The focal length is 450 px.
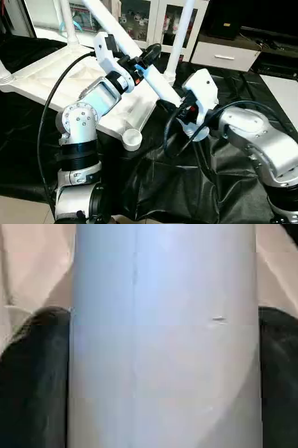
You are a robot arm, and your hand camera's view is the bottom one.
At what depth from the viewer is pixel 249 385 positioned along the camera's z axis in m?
0.093

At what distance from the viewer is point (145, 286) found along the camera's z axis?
0.088 m

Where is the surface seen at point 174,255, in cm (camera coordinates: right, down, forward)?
(0.5, -1.6, 8.9)

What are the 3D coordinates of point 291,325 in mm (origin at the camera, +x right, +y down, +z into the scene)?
(28, -2, 94)

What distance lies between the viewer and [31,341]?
0.282 ft

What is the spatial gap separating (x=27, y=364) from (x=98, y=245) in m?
0.030

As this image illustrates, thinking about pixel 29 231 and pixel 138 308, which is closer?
pixel 138 308

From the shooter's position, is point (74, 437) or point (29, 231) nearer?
point (74, 437)

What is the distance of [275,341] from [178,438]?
0.027 m

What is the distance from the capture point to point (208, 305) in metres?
0.090

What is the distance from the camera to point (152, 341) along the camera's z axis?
0.087 meters

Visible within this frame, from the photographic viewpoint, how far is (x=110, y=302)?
3.55 inches

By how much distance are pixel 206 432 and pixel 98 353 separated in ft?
0.082

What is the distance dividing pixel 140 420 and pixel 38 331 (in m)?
0.026

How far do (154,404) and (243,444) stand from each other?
0.76 inches

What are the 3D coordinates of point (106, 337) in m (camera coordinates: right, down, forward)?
(-0.009, 0.000, 0.089)

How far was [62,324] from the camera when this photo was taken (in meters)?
0.094

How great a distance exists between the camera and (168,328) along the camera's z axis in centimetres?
8.7

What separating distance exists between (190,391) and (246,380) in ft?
0.042

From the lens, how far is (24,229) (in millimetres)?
374
